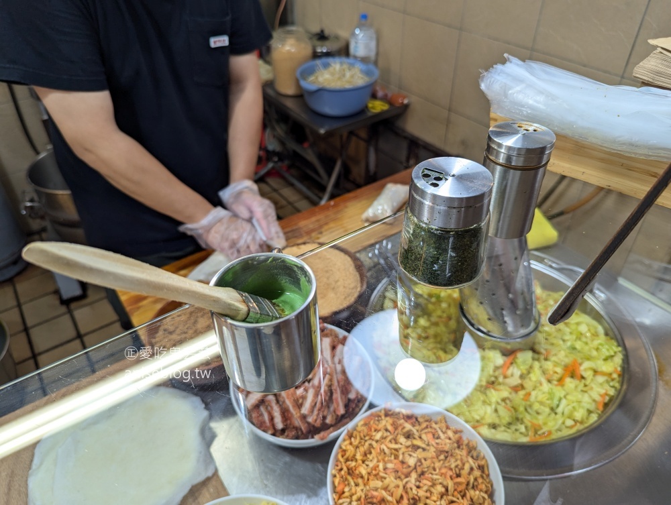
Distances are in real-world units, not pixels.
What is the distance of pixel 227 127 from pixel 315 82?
2.54ft

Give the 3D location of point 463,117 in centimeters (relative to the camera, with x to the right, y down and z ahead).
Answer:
(59, -62, 207)

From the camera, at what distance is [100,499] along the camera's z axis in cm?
63

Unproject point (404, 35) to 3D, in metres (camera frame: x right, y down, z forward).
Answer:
(0.34, -1.08, 2.24)

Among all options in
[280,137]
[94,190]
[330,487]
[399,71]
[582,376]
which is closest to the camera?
[330,487]

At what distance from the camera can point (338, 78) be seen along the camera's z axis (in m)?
2.30

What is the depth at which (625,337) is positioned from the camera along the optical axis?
87 cm

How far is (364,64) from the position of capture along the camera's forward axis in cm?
236

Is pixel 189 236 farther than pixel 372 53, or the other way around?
pixel 372 53

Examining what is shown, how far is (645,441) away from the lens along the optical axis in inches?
27.5

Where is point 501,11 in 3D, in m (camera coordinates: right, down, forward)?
(0.65, -0.94, 1.75)

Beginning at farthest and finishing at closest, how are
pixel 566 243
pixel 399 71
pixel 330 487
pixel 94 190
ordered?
pixel 399 71 → pixel 94 190 → pixel 566 243 → pixel 330 487

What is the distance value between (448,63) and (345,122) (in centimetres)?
56

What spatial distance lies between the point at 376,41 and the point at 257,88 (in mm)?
1015

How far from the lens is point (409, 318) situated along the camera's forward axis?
2.72ft

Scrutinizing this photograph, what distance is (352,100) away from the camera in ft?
7.40

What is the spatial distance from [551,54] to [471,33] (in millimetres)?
385

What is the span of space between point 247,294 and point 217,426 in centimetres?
25

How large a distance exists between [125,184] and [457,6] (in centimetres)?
153

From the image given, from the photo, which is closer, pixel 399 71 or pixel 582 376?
pixel 582 376

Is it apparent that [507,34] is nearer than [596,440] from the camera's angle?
No

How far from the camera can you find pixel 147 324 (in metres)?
0.82

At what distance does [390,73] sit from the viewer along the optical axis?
96.2 inches
